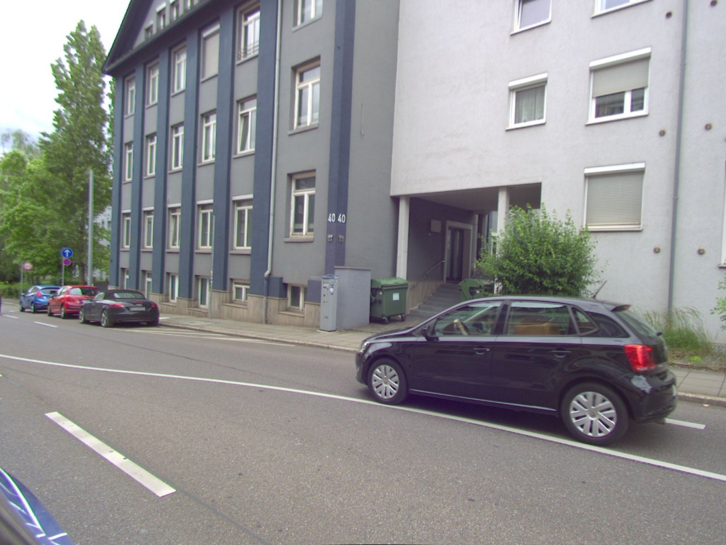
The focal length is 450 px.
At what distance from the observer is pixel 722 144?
970 centimetres

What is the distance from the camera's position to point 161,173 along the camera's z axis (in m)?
23.0

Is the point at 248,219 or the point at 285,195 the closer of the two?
the point at 285,195

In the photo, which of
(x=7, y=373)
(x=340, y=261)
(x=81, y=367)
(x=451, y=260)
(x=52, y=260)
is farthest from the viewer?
(x=52, y=260)

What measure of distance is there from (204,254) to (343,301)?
8967 mm

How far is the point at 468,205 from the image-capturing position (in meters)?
18.9

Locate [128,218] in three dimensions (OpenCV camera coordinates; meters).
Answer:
(-13.52, -3.02, 26.61)

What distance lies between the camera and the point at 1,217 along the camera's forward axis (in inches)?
1587

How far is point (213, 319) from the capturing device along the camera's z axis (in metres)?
19.2

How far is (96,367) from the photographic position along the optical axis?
8.24 m

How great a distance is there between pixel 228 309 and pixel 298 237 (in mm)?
4743

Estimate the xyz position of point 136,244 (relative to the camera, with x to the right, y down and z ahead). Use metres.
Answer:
(-12.19, -1.49, 24.93)

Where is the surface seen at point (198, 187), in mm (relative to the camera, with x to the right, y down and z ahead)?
(-7351, -3714, 20566)

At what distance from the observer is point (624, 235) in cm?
1098

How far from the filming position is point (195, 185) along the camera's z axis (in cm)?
2082

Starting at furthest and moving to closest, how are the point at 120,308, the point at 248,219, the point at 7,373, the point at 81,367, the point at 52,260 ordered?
the point at 52,260
the point at 248,219
the point at 120,308
the point at 81,367
the point at 7,373

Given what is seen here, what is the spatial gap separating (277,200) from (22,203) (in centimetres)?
3617

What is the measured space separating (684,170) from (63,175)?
1572 inches

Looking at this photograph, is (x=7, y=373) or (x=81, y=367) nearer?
(x=7, y=373)

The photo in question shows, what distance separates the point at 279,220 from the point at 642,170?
37.2 ft

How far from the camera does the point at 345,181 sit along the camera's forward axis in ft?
47.5

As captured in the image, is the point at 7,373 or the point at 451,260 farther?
the point at 451,260

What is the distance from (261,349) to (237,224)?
8932mm
